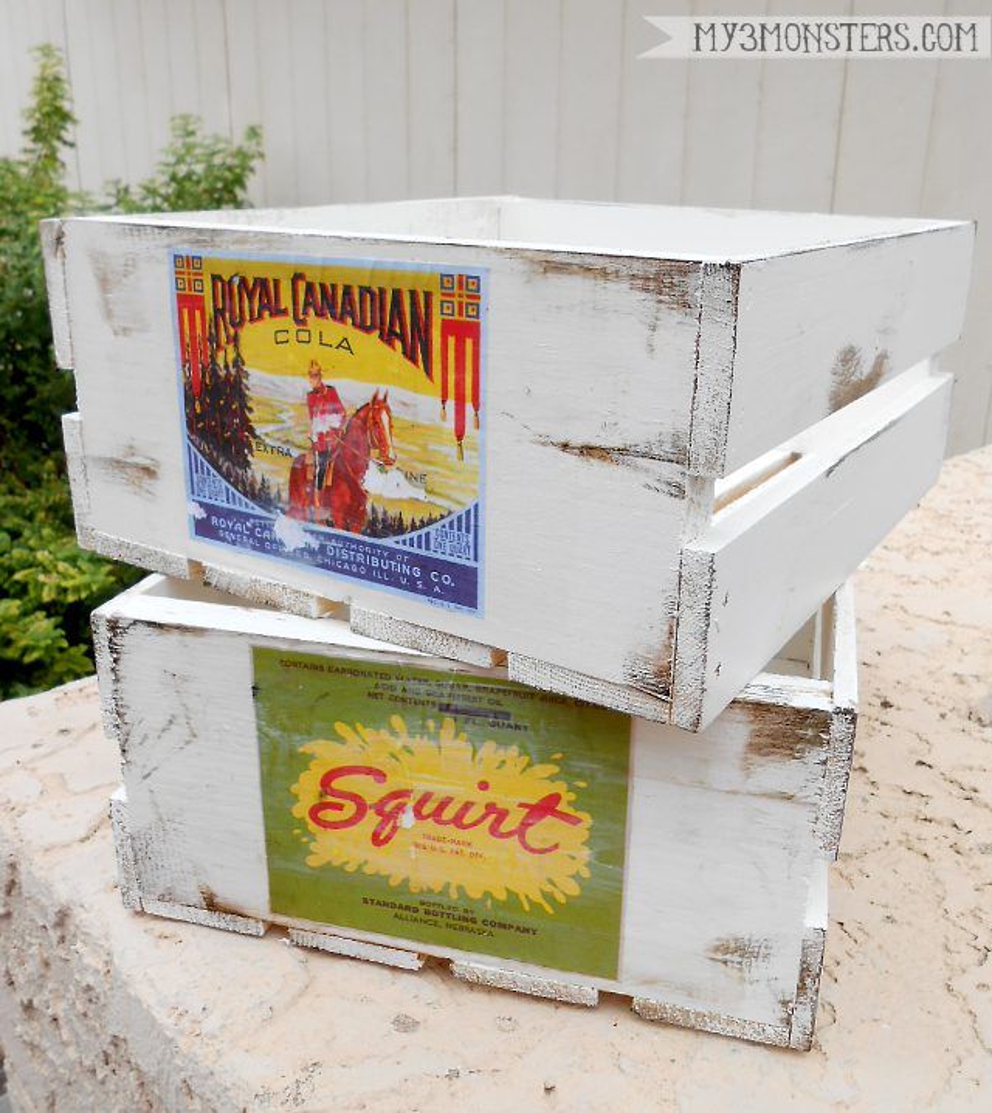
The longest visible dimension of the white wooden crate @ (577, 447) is 15 inches.
